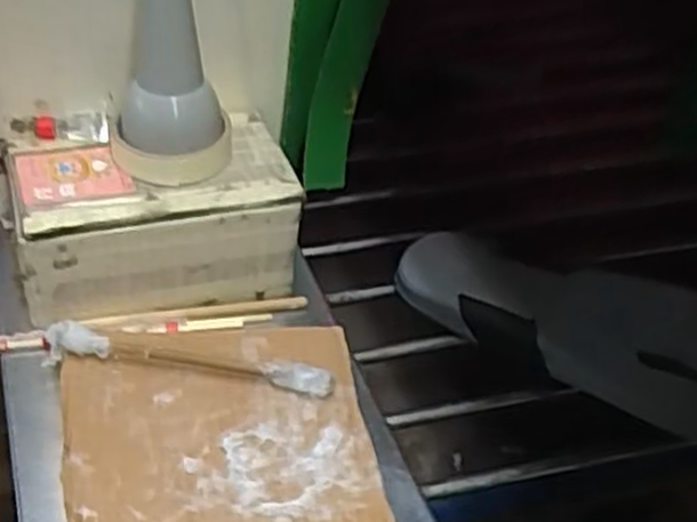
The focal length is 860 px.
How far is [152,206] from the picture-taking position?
55.8 cm

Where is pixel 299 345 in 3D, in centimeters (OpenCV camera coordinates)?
(-3.4, 5.8, 58.6)

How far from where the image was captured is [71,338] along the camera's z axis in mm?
539

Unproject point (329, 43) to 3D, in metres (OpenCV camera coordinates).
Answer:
(-0.017, -0.166, 0.684)

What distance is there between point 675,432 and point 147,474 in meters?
0.370

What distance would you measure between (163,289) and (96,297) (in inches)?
1.85

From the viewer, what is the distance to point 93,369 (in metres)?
0.543

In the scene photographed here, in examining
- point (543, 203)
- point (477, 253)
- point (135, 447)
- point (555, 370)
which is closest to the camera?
point (135, 447)

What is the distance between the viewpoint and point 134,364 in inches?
21.61

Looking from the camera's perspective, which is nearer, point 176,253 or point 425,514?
point 425,514

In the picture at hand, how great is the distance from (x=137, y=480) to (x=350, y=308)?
0.275m

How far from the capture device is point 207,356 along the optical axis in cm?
55.7

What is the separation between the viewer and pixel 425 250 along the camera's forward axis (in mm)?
726

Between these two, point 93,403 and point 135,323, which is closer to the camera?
point 93,403

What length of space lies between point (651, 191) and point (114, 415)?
0.603 m

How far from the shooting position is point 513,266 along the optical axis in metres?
0.696

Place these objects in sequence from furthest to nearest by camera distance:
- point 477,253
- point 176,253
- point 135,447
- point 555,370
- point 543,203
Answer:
point 543,203 → point 477,253 → point 555,370 → point 176,253 → point 135,447

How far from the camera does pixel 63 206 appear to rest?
54.3cm

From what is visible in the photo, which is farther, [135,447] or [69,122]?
[69,122]

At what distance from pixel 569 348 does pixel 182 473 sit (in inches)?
11.73

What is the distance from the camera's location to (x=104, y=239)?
546 mm

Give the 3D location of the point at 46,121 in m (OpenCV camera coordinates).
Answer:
(-0.216, -0.100, 0.599)

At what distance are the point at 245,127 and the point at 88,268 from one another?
6.54 inches
